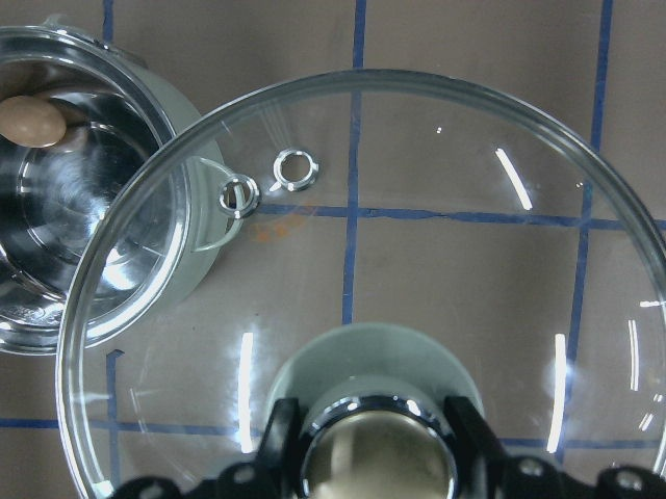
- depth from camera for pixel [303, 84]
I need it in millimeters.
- 189 mm
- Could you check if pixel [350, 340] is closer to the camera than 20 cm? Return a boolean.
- true
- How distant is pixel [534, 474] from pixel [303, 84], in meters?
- 0.152 m
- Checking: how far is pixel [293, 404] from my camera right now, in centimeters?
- 14.9 cm
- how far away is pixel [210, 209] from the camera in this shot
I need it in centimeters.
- 37.8 cm
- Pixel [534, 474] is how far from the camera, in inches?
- 4.2 in
